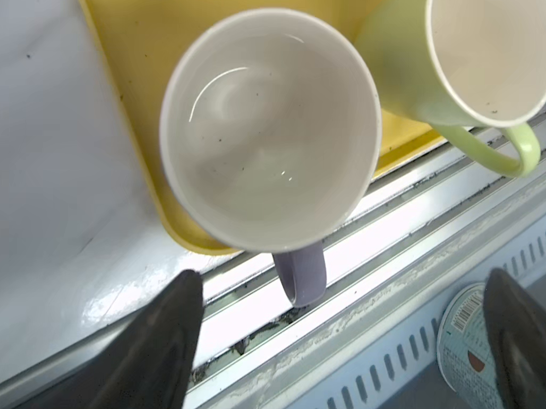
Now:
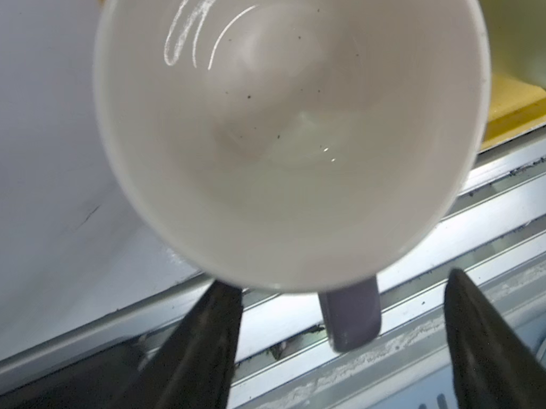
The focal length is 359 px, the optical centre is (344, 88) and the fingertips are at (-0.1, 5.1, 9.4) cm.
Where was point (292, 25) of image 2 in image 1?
[252, 85]
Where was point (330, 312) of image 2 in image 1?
[291, 276]
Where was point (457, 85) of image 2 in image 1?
[362, 128]
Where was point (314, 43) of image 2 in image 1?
[268, 99]
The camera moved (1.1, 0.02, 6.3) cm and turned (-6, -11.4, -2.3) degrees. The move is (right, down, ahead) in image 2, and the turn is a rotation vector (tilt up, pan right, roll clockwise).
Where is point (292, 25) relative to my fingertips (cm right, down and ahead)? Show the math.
Same point in image 1: (252, 85)
Lens distortion: small
With the camera's turn undone = (252, 85) rotated by (6, 11.4, 2.3) degrees = (326, 46)
Shift in x = 326 - 292 = 34 px
Pixels from centre = 326 - 344 = -18 px
Depth = (focal length × move right - pixels from centre × move ahead) / shift = (359 × 1.1 - (-18) × 6.3) / 34 = (394.9 - (-113.4)) / 34 = 508.3 / 34 = 15.0 cm
Right of the camera = (x - centre x) × depth / focal length = (292 - 344) × 15.0 / 359 = -2.2 cm
Down from the camera = (y - centre y) × depth / focal length = (25 - 88) × 15.0 / 359 = -2.6 cm
Offset = (right, down, depth) - fingertips = (-2.2, -2.6, 15.0) - (-0.1, 5.1, 9.4) = (-2.1, -7.7, 5.6) cm
Between the fingers? no
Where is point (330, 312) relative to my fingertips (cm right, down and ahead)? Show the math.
Same point in image 1: (291, 276)
Lens distortion: small
With the camera's turn undone = (291, 276) rotated by (6, 11.4, 2.3) degrees = (357, 228)
Shift in y = 228 - 312 = -84 px
Pixels from centre = 228 - 88 = 140 px
Depth = (focal length × move down - pixels from centre × move ahead) / shift = (359 × 0.02 - 140 × 6.3) / (-84) = (7.18 - 882) / (-84) = -874.82 / (-84) = 10.4 cm
Right of the camera ≈ -0.4 cm
Down from the camera ≈ 6.1 cm
Offset = (right, down, depth) - fingertips = (-0.4, 6.1, 10.4) - (-0.1, 5.1, 9.4) = (-0.3, 1.0, 1.0) cm
Between the fingers? maybe
